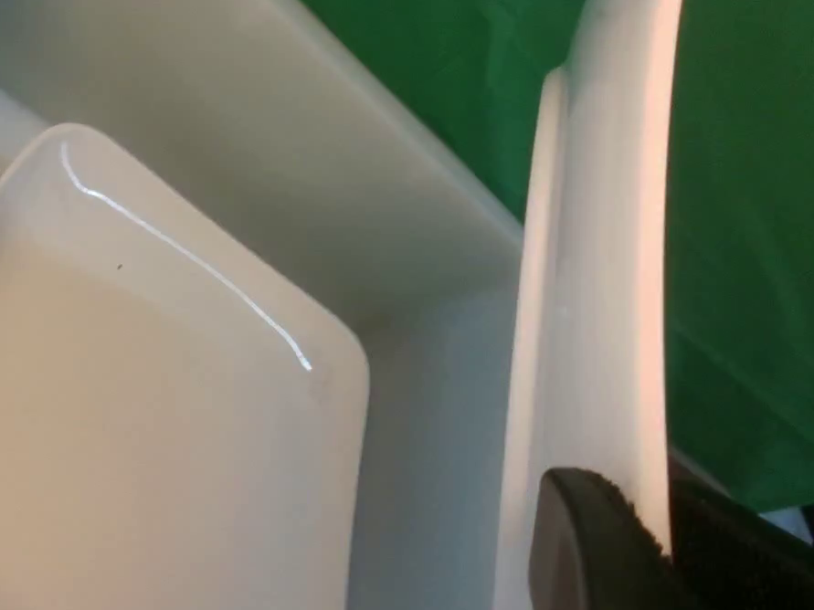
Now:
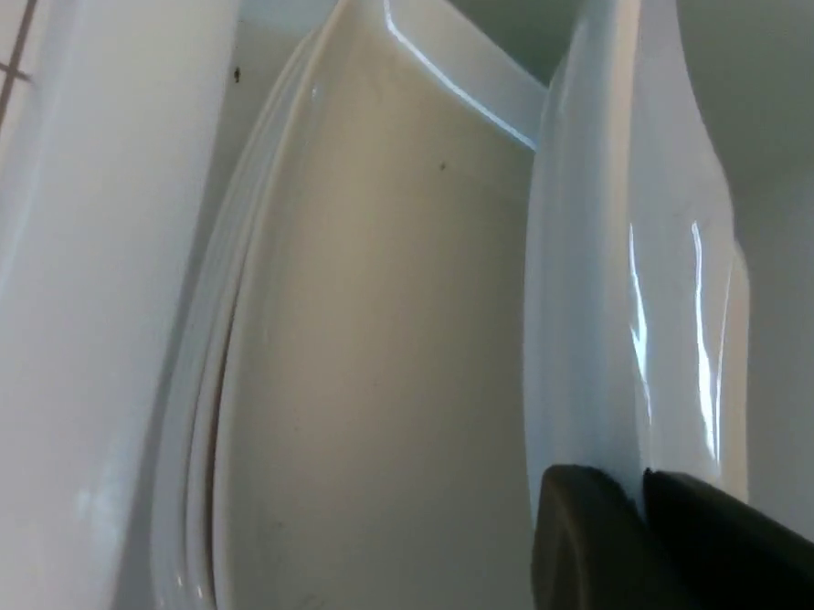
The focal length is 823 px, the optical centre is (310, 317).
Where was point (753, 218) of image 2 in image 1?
[385, 347]
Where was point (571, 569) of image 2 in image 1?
on the gripper
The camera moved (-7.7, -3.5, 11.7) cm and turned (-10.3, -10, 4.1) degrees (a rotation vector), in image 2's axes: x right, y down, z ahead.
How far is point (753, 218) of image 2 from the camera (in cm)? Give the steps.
Same point in image 1: (385, 347)
Lens distortion: small
Without the rotation = (385, 347) rotated by (10.3, 10, -4.1) degrees = (532, 185)
Parallax in x = 532 - 753 = -221 px
Pixels from centre = 532 - 310 = 222 px
Depth = (focal length * move right - pixels from centre * move ahead) / parallax = (823 * (-7.7) - 222 * 11.7) / (-221) = (-6337.1 - 2597.4) / (-221) = -8934.5 / (-221) = 40.4 cm
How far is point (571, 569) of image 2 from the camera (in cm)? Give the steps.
Same point in image 1: it moves with the camera, so can't triangulate
Depth by eye ≈ 9.0 cm
